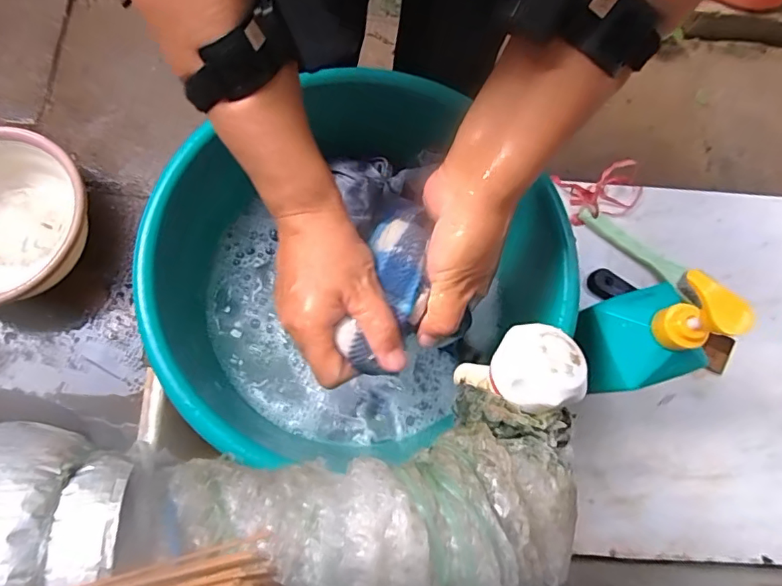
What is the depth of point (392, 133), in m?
0.391
